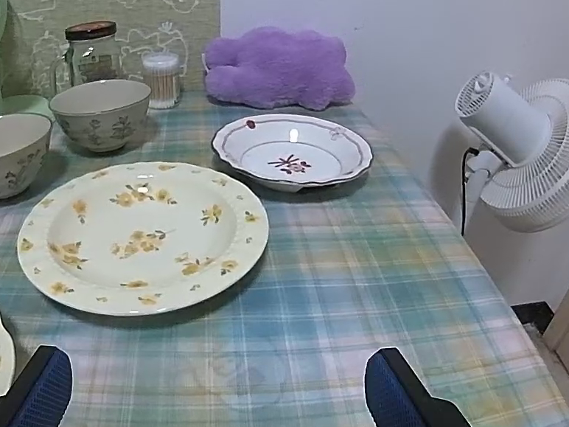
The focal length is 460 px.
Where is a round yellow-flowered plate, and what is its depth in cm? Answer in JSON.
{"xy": [128, 238], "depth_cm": 39.4}
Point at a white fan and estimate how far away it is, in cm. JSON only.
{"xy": [542, 158], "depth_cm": 58.2}
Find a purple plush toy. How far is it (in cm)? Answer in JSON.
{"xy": [267, 66], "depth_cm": 63.3}
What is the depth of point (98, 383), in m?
0.278
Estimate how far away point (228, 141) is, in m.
0.509
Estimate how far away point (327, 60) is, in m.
0.638
